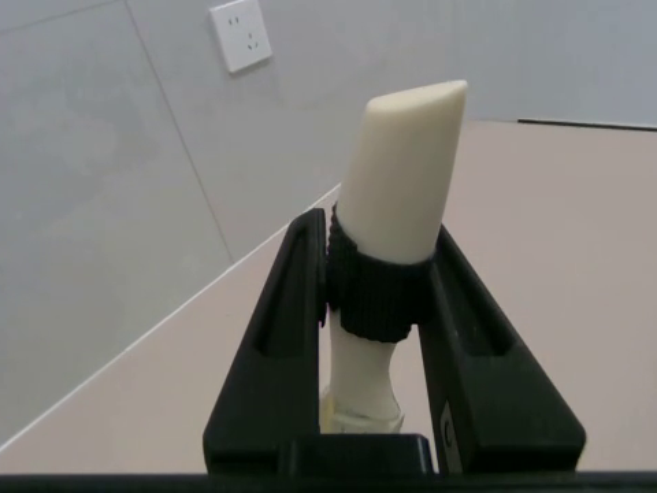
**Question:** What distance is the cream handle seen at column 404, row 163 from the camera at, in mm? Number only.
**Answer:** 85

**Question:** In this picture, how far from the camera is pixel column 503, row 240, in mm? Number only.
**Answer:** 628

**Question:** distance from pixel column 533, row 201 to pixel column 389, row 241, in mm? Number only.
**Answer:** 673

**Question:** What depth does the camera see pixel column 533, row 201 at, in mm? Number only.
**Answer:** 690

**Question:** Quick one: depth of pixel column 297, row 334, in mm? Number only.
**Answer:** 82

